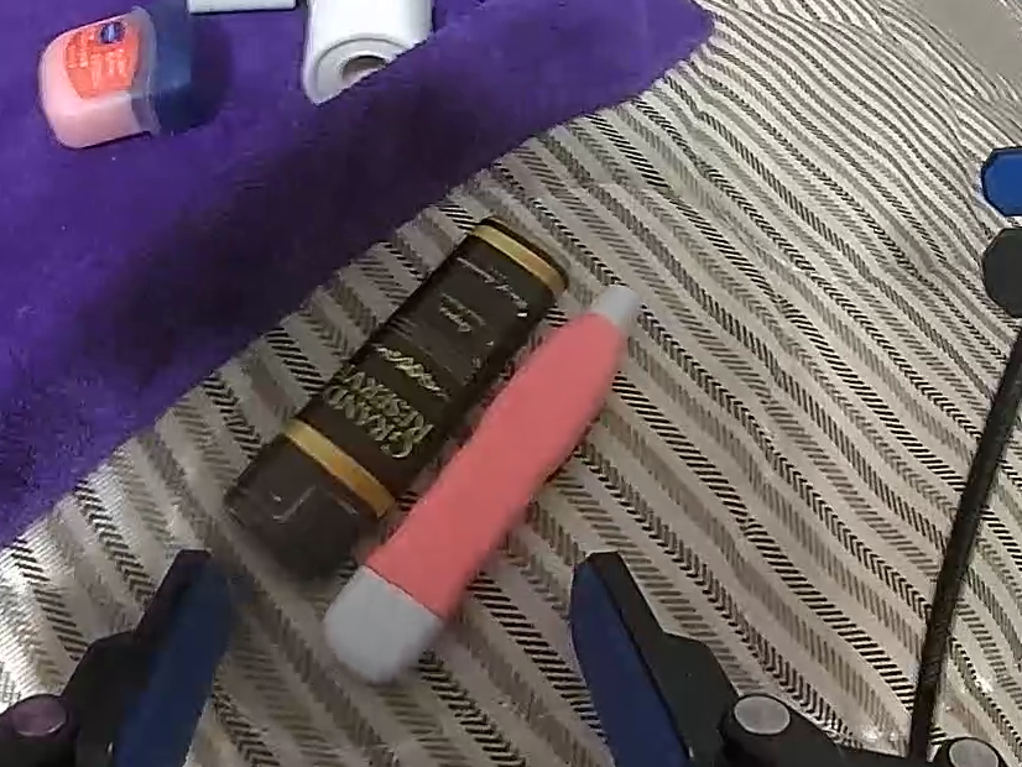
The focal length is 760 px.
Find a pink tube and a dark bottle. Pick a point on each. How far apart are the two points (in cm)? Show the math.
Pink tube: pixel (488, 481), depth ≈ 12.3 cm
Dark bottle: pixel (401, 398), depth ≈ 13.0 cm
Gap in the image plane ≈ 1.9 cm
Depth gap = 13.0 − 12.3 = 0.7 cm
Total distance = √(gap in the image plane² + depth gap²) = √(1.9² + 0.7²) = 2.0 cm
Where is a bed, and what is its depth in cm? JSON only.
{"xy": [846, 380], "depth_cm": 14.9}
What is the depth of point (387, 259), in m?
0.153
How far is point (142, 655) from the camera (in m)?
0.087
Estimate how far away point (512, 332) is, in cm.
13.9
